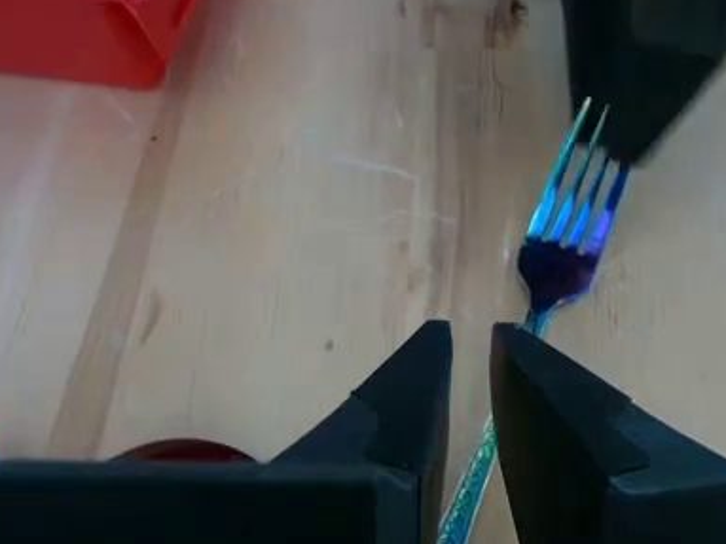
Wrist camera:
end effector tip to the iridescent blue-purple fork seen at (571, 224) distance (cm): 10.1
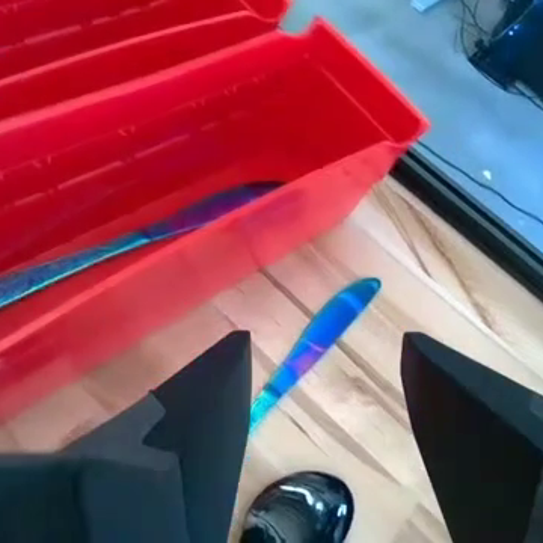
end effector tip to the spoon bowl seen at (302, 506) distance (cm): 18.4
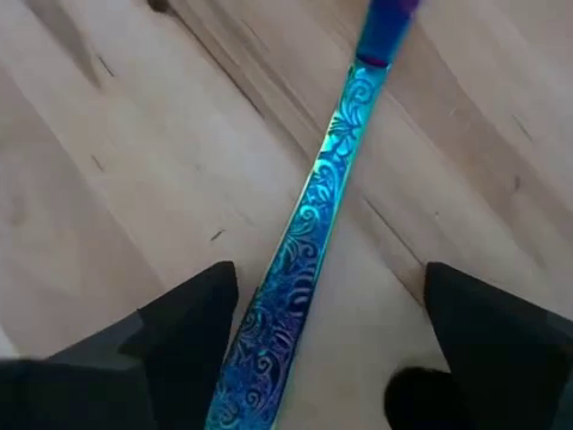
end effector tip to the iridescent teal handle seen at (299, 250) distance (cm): 1.4
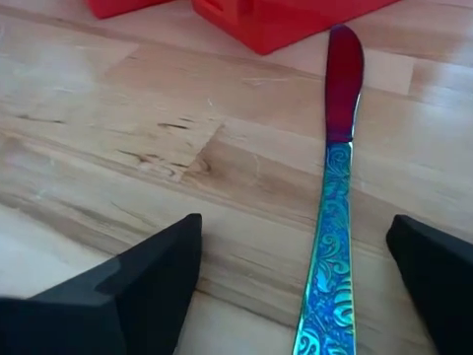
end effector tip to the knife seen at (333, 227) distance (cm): 1.1
